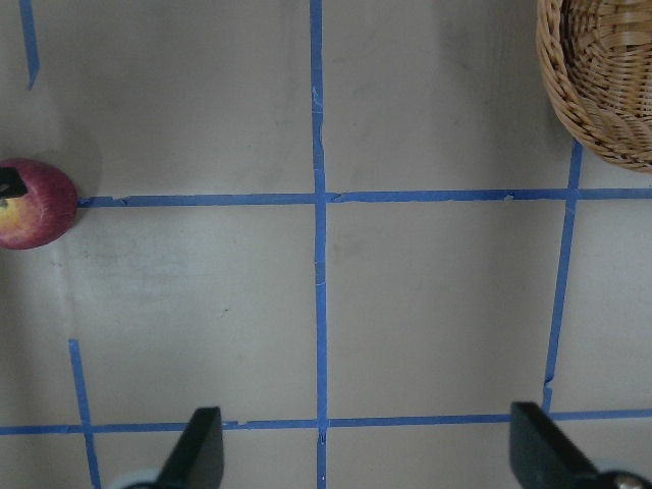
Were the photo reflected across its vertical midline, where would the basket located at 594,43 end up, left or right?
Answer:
Left
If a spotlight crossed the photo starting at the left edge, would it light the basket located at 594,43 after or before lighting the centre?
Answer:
After
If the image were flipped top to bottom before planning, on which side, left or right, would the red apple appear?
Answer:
Left
